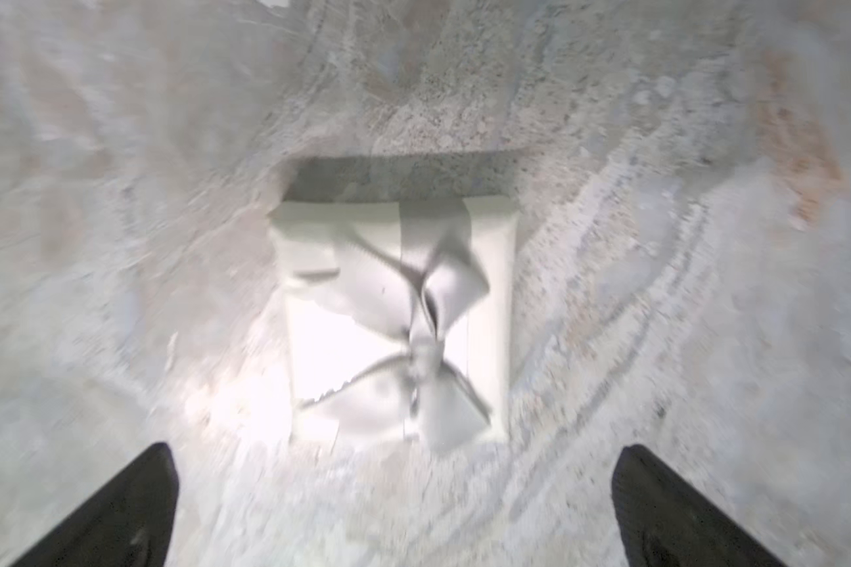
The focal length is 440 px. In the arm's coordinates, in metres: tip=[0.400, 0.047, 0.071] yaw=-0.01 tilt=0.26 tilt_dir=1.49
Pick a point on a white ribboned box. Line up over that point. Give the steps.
White ribboned box: at (335, 349)
Going straight down, the gripper lands at: (388, 365)
Error right in the image ≈ -0.016 m
Error up in the image ≈ 0.005 m
Image right, in the arm's axes = (cos(yaw), sin(yaw)) = (cos(-0.01), sin(-0.01)) = (1.000, -0.010)
Image up, in the arm's axes = (-sin(yaw), cos(yaw)) = (0.010, 1.000)
Move = error right × image right + error up × image up = -0.016 × (1.000, -0.010) + 0.005 × (0.010, 1.000) = (-0.016, 0.005) m
Goal = tip + move = (0.400, 0.047) + (-0.016, 0.005) = (0.384, 0.052) m
Length of the move = √((-0.016)² + 0.005²) = 0.017 m
Lined up before the move (within 0.02 m)? 0.017 < 0.02, so yes
